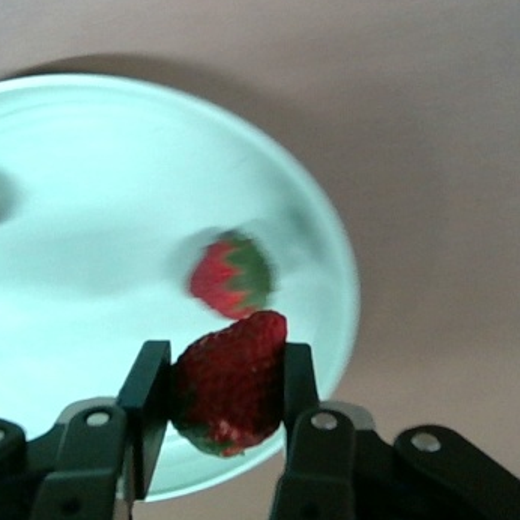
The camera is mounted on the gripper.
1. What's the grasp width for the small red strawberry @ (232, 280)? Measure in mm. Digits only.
29
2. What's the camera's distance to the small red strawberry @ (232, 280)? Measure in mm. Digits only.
216
